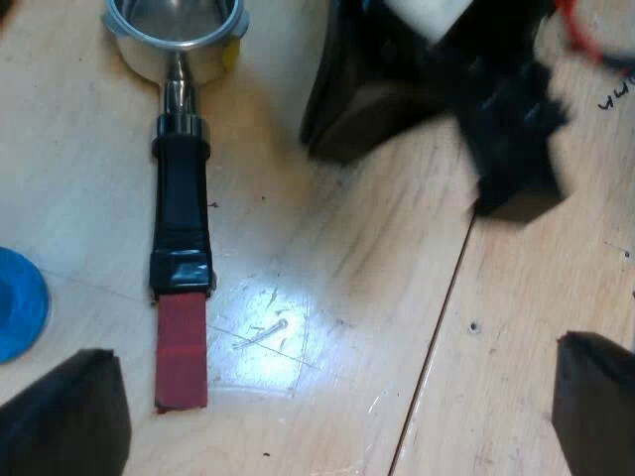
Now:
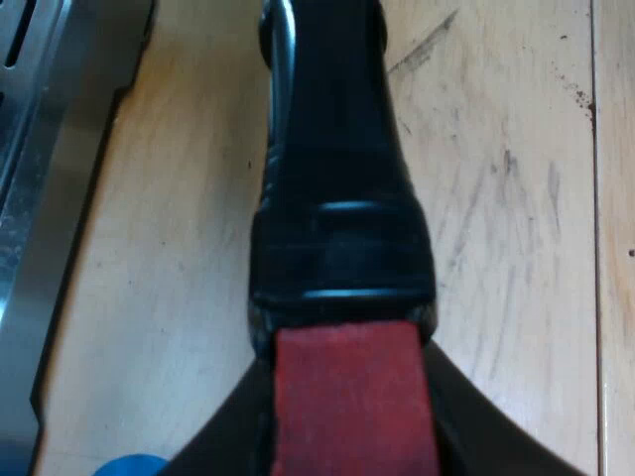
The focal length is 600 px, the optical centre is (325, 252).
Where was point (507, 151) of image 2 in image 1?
hidden
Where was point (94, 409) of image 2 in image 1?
out of view
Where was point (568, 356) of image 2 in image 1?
[426, 273]
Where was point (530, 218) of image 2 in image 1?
[435, 147]
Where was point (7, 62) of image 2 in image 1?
out of view
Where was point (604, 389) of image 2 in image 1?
[447, 309]
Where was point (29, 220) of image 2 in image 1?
out of view
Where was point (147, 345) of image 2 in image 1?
[38, 151]
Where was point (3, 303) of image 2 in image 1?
out of view
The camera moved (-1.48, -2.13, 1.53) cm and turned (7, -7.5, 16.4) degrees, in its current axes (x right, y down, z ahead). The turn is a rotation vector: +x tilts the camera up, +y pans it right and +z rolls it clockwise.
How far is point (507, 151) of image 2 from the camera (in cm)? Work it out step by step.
Same point in image 1: hidden, so can't triangulate
Estimated depth ~ 31.4 cm
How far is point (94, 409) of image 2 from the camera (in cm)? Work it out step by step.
Same point in image 1: out of view, so can't triangulate
Estimated depth ~ 26.9 cm
